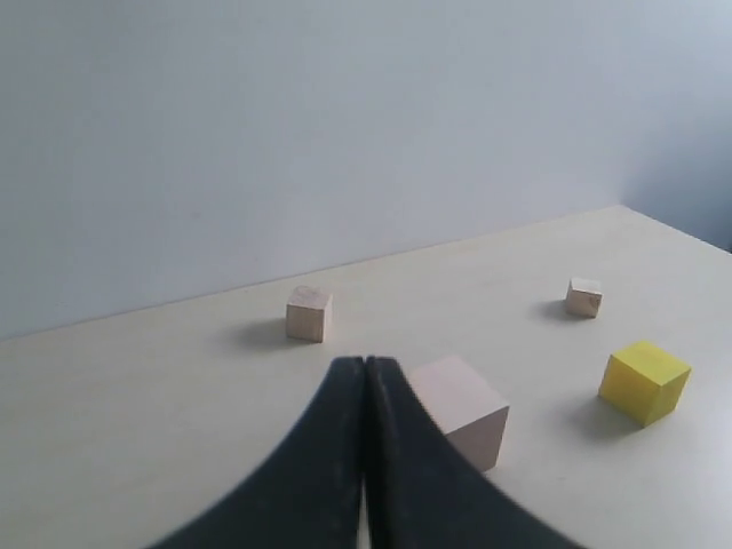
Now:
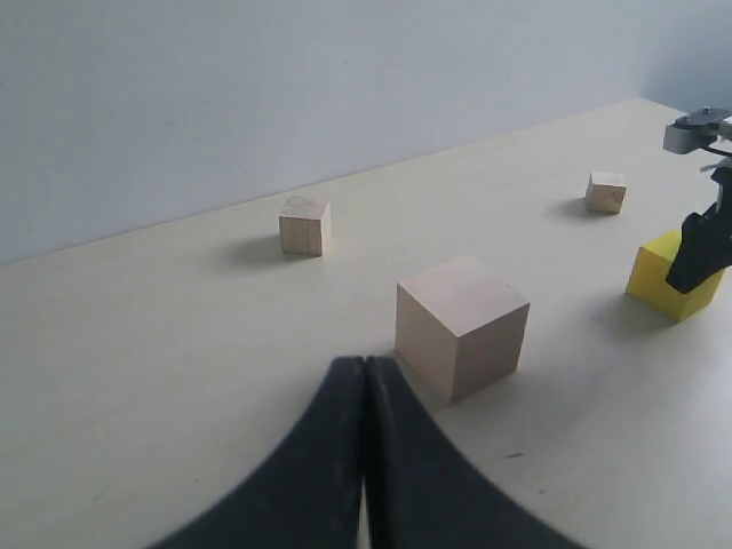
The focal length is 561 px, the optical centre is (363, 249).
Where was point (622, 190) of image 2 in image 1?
[598, 297]
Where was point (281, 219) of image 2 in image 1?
[289, 306]
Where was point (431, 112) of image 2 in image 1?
[428, 212]
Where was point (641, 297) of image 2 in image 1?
[611, 401]
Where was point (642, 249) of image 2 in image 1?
[612, 357]
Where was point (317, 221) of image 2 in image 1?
[321, 310]
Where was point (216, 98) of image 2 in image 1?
[238, 195]
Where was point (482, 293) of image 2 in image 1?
[466, 393]
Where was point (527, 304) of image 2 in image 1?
[507, 407]
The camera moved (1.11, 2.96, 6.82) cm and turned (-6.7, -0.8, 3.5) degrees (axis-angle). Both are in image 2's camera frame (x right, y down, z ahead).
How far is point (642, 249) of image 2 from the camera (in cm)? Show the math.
Same point in image 1: (612, 357)
Lens distortion: small
Corrected for the turn = (612, 357) rotated by (6.7, 0.8, -3.5) degrees = (622, 275)
Disparity in y = 275 − 249 = 26 px
Pixels from centre = 275 − 249 = 26 px
Depth = (focal length × move down − pixels from centre × move ahead) / disparity = (561 × 2.96 − 26 × 6.82) / 26 = (1660.56 − 177.32) / 26 = 1483.24 / 26 = 57.0 cm
